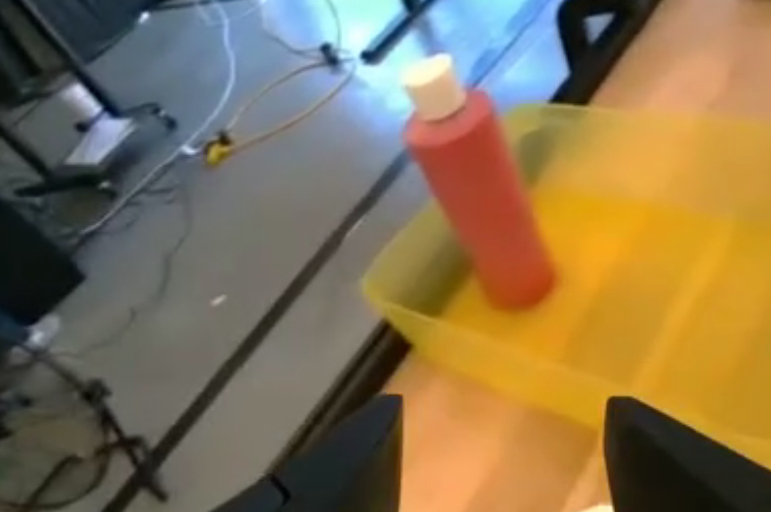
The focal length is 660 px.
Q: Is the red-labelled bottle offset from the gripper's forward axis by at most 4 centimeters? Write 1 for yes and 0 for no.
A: 1
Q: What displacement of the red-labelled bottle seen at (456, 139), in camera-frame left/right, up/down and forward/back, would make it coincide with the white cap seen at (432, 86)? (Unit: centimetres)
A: Left by 1.2 centimeters / up by 2.4 centimeters / back by 1.0 centimeters
